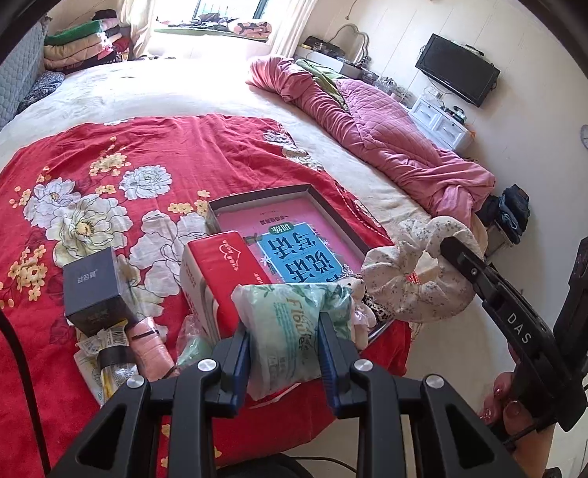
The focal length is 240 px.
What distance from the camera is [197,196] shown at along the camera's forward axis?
1.319 ft

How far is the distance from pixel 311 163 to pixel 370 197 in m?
0.18

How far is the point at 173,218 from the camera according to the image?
345mm

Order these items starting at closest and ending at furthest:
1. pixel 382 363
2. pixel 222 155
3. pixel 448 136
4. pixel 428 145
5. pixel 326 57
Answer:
pixel 382 363
pixel 222 155
pixel 428 145
pixel 448 136
pixel 326 57

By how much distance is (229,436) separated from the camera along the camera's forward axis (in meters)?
0.18

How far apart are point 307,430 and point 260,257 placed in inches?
10.15

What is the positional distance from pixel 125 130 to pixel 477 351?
196.8 cm

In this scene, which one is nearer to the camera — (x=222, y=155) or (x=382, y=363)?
(x=382, y=363)

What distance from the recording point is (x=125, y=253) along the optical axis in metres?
0.28

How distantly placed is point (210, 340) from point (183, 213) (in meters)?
0.23

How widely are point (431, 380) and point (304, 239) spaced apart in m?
0.36

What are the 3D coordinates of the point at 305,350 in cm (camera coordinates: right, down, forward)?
(0.5, 4.9, 9.7)

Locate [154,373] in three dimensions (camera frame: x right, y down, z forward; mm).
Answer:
(-139, 132, 184)

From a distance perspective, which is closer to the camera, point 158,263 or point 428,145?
point 158,263

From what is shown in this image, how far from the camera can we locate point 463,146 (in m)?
1.58

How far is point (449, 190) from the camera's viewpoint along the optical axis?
27.71 inches

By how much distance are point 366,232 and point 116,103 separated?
0.88 metres

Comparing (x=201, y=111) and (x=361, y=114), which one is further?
(x=361, y=114)

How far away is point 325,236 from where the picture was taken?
446mm

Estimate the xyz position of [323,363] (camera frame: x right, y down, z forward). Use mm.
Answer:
(12, 49, 86)

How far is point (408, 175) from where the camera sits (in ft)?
2.36

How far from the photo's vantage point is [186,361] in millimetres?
185

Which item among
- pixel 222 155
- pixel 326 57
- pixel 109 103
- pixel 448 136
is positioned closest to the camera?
pixel 222 155
